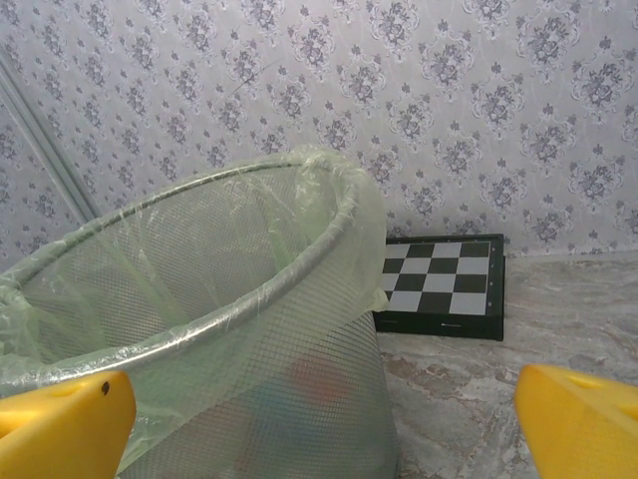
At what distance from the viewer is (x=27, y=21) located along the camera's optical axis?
67.2 centimetres

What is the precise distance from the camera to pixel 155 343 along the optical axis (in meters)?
0.162

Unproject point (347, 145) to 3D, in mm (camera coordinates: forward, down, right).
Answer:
(612, -149, 42)

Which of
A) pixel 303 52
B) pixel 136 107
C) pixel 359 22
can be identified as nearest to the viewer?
pixel 359 22

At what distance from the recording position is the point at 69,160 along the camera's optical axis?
0.816m

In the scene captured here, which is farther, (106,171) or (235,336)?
(106,171)

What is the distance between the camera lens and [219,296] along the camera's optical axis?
1.395 ft

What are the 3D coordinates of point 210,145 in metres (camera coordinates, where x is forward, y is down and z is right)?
(0.689, -0.168, -0.194)

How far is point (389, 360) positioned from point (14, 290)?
1.277 feet

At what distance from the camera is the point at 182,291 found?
40.1 centimetres

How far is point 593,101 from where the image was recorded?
0.480m

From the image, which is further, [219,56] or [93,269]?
[219,56]

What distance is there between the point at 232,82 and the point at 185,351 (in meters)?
0.545

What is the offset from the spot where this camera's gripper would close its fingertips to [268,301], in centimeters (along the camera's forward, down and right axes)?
(8.3, -0.7, -2.4)

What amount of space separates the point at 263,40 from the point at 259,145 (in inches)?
6.38

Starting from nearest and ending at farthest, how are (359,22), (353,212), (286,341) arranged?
(286,341), (353,212), (359,22)

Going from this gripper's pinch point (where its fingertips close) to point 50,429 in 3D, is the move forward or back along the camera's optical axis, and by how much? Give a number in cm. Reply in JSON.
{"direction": "back", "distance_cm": 2.6}

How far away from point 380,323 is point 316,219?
247mm

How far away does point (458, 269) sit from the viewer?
54.1 centimetres

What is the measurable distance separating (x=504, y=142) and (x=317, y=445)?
0.472 m

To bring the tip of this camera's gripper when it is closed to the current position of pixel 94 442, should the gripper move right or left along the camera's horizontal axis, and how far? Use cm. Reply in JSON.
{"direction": "left", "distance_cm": 4.8}

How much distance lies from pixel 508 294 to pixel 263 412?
0.432 meters

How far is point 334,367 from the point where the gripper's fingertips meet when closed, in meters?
0.149

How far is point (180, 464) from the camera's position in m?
0.208

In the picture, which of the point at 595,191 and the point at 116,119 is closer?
the point at 595,191

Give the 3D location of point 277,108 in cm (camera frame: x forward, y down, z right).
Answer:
(61.4, -20.8, -6.8)

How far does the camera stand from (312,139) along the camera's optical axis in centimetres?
62.4
